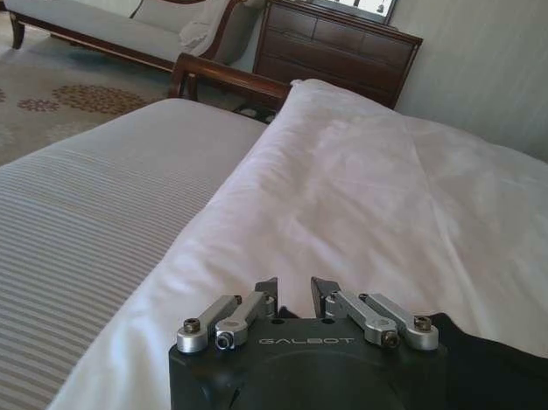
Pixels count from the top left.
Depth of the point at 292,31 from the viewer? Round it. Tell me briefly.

Seen from the camera, the point at 292,31 lies at a depth of 2.54 meters.

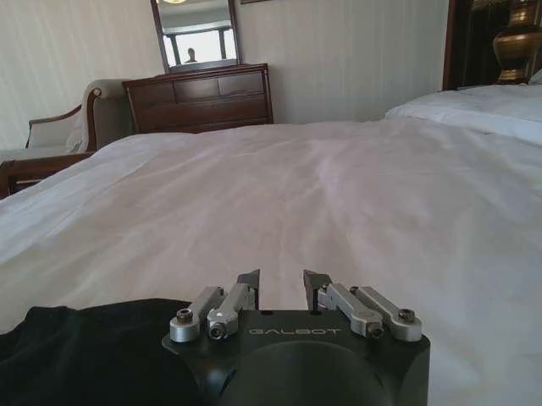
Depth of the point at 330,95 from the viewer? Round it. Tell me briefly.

Seen from the camera, the point at 330,95 lies at a depth of 3.03 meters.

